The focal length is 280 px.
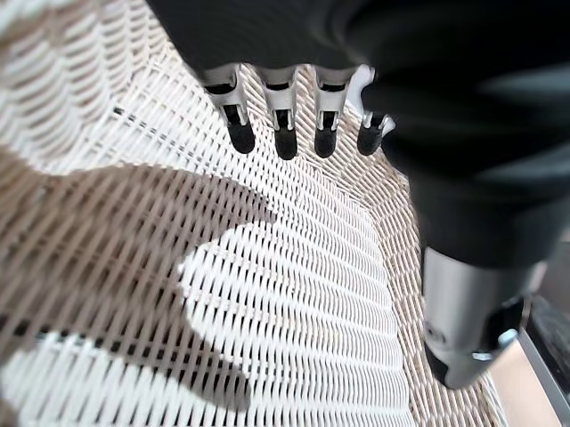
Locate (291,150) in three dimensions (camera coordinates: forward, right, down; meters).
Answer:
(0.140, 0.000, -0.040)

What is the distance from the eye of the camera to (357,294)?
0.776 ft

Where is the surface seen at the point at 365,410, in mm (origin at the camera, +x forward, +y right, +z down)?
(184, 49, 121)

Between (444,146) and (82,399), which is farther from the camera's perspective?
(82,399)

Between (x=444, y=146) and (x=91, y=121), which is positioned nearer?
(x=444, y=146)

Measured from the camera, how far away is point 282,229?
20.0 cm

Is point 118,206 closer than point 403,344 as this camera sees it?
Yes

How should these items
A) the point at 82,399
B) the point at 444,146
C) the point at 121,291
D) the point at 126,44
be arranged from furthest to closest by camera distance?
the point at 126,44
the point at 121,291
the point at 82,399
the point at 444,146

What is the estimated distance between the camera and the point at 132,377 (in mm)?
101

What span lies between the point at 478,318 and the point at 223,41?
0.09 m

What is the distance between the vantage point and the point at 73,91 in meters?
0.11

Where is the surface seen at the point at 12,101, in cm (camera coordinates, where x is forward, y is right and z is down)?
(8.1, -8.3, -3.8)

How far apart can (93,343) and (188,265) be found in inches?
1.88

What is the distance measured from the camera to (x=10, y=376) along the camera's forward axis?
0.262ft

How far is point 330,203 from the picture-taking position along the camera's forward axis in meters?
0.27

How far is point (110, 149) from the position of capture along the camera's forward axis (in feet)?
0.43

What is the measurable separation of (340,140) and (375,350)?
0.617ft

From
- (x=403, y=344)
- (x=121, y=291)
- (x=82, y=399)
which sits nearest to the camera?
(x=82, y=399)

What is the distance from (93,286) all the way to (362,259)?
0.22 metres

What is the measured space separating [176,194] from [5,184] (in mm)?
66

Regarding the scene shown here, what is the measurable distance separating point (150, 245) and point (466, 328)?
0.402 feet

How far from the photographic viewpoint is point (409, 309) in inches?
10.49

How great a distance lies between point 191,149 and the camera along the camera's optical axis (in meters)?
0.17
